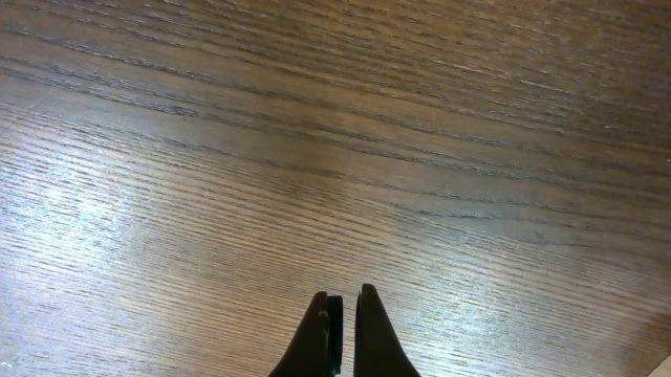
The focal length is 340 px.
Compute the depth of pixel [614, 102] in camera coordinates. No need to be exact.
~10 centimetres
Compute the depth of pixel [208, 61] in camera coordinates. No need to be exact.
~10 centimetres
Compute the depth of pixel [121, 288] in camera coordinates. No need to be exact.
~13 centimetres
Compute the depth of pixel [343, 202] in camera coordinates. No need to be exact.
~11 centimetres
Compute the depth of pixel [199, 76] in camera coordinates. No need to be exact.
~10 centimetres
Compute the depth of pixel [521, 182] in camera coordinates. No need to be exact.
~11 centimetres
